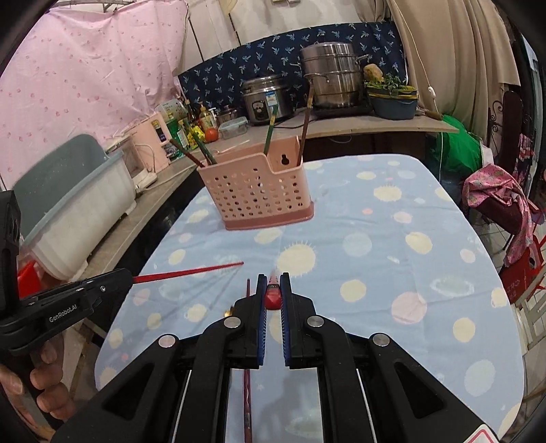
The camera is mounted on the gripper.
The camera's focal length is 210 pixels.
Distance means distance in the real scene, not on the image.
What's the spatial distance between the spot at [436, 271] and the spot at [99, 172]? No need to be exact. Reply in plain English.
A string stretched from the spot at [436, 271] to the spot at [99, 172] would measure 73 cm.

What's the z-distance of the spot at [99, 172] from the camera? No need to be exact. Reply in plain English.
The spot at [99, 172] has a depth from the camera of 39 cm.

For this image, determine the depth of the spot at [147, 244]. No need to be exact. Reply in plain English.
The spot at [147, 244] sits 74 cm from the camera.

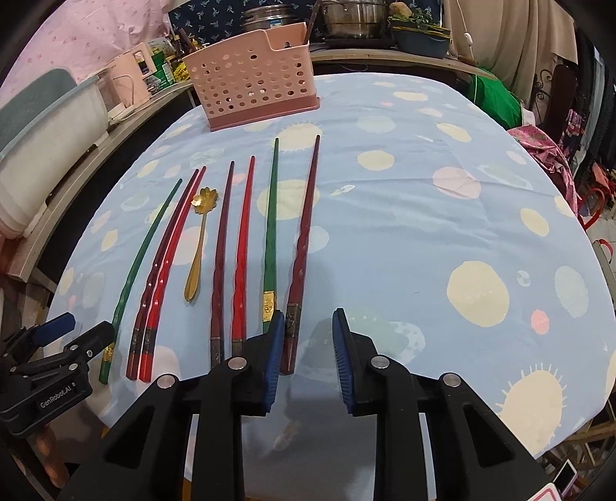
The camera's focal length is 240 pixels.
What's the spatial distance between the spot at [338, 266] and the spot at [477, 153]? No need to be exact. Reply in plain English.
A string stretched from the spot at [338, 266] to the spot at [477, 153] would measure 22 cm.

What's the z-distance of the spot at [495, 294] from the camera? No need to be exact. Reply in plain English.
The spot at [495, 294] has a depth from the camera of 12 cm.

For this image, determine the depth of the spot at [354, 76]. No need to be exact. Reply in plain English.
The spot at [354, 76] sits 43 cm from the camera.

